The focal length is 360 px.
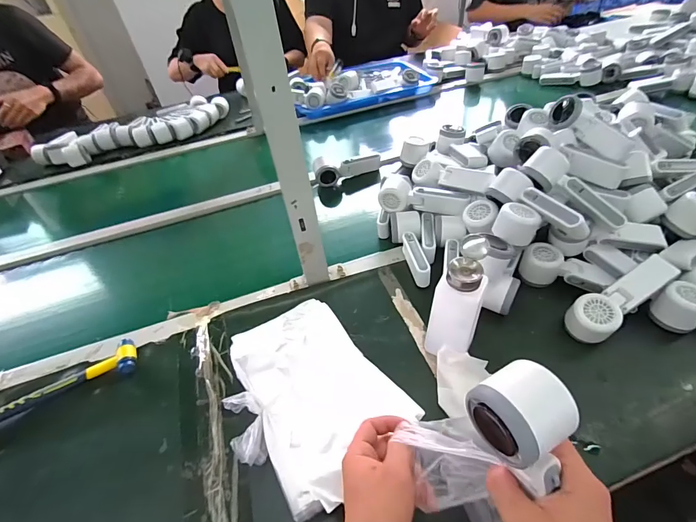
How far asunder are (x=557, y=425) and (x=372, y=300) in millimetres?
372

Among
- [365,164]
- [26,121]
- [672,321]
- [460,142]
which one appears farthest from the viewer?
[26,121]

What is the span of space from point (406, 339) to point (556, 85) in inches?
42.97

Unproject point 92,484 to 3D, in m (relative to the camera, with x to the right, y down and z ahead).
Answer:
(-0.319, 0.279, 0.455)

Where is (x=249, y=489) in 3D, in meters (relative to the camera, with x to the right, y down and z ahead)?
(-0.114, 0.265, 0.422)

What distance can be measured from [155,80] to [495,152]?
217.1 centimetres

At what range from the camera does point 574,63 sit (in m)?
1.162

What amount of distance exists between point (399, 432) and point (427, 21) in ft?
5.272

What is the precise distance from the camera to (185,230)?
947mm

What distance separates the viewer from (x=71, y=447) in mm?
489

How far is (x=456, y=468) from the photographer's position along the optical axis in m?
0.333

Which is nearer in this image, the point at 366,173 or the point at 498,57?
the point at 366,173

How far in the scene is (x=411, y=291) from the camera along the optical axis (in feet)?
2.013

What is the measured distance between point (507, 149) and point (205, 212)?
2.315ft

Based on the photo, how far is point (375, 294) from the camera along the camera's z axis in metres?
0.613

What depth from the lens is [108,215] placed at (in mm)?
1581

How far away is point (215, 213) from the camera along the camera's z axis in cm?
92.9

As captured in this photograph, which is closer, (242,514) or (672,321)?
(242,514)

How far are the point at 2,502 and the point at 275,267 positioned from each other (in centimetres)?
67.6

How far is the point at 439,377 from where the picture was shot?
19.50 inches

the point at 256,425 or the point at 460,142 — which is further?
the point at 460,142

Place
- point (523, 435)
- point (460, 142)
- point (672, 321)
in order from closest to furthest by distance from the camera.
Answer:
point (523, 435), point (672, 321), point (460, 142)

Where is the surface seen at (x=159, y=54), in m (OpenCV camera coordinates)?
(-1.054, -1.152, 2.032)
